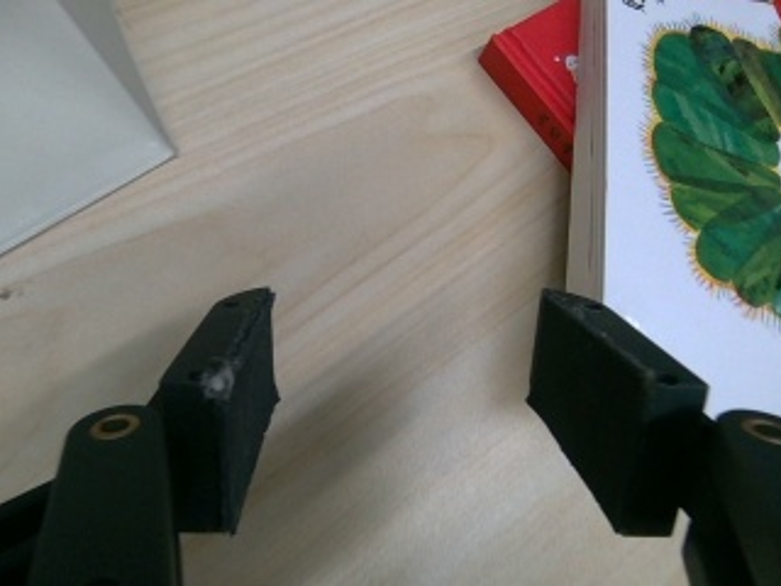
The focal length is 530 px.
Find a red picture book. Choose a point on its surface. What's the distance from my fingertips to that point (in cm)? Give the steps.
Where the fingertips would meet: pixel (407, 323), depth ≈ 11.2 cm
Red picture book: pixel (538, 67), depth ≈ 16.8 cm
Ahead = object depth - fingertip depth = 16.8 - 11.2 = 5.6 cm
Right of the fingertips ≈ 4.7 cm
Down from the fingertips ≈ -7.8 cm
Straight-line distance = √(ahead² + right² + down²) = √(5.6² + 4.7² + (-7.8)²) = 10.7 cm
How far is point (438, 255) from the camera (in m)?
0.152
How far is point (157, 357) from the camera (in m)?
0.128
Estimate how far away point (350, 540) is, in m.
0.126
